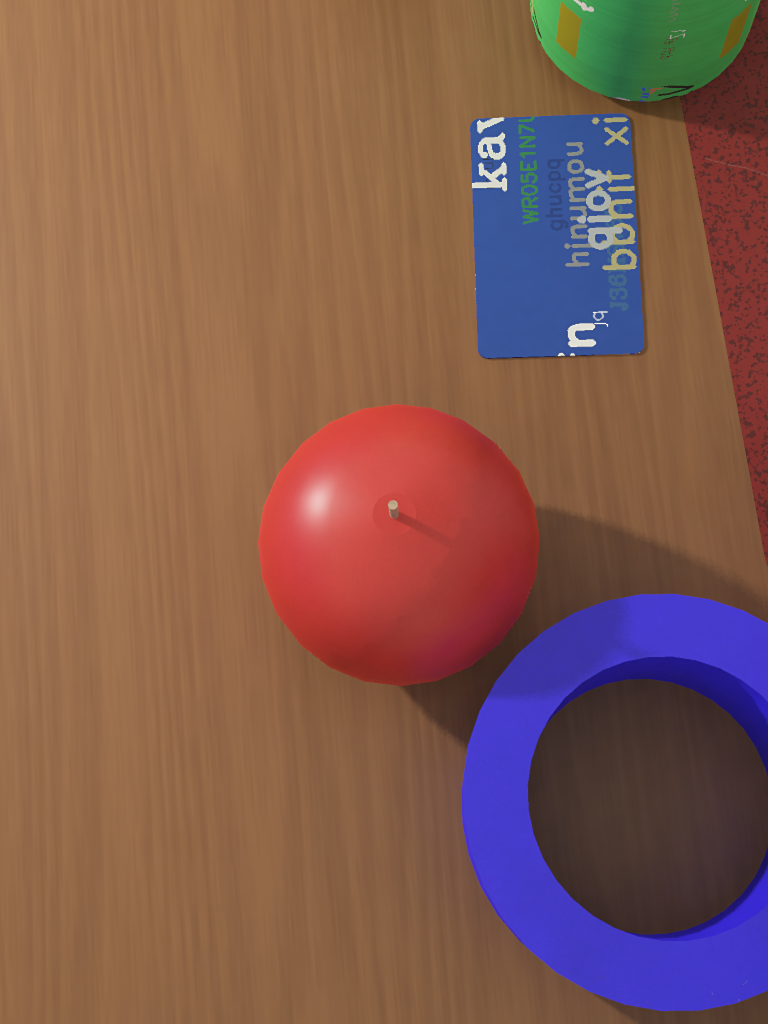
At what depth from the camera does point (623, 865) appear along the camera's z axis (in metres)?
0.45

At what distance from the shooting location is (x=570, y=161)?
501 mm

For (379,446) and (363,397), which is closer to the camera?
(379,446)

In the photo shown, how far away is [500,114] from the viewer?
50.7cm

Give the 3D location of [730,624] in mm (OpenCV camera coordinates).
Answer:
(96, 31, 414)

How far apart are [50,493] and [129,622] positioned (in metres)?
0.05

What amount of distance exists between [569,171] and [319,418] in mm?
119

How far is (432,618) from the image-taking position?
40.0 centimetres

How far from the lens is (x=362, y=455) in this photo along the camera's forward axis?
40.6cm

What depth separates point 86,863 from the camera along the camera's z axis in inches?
17.85

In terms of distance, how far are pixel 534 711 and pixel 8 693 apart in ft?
0.55

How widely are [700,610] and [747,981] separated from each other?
0.10 meters

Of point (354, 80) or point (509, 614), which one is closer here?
point (509, 614)

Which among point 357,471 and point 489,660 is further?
point 489,660

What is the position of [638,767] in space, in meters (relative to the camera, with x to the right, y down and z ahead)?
(0.077, 0.078, 0.453)

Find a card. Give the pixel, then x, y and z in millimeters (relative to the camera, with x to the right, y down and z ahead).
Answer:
[555, 237], at (57, -91, 495)

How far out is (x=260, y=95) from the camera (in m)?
0.51

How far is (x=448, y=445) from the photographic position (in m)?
0.41
